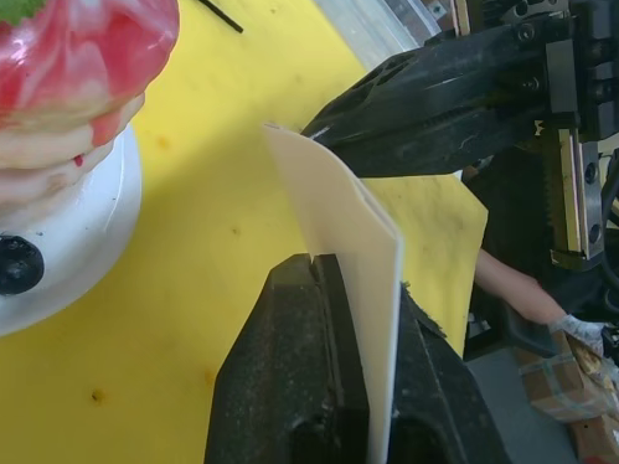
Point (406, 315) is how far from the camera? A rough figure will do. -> 0.06 m
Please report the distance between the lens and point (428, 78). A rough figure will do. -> 0.12 m
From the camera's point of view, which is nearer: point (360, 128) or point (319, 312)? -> point (319, 312)
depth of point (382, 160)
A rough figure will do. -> 0.12 m
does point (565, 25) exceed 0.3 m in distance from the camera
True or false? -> false
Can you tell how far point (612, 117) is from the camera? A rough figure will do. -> 0.13 m
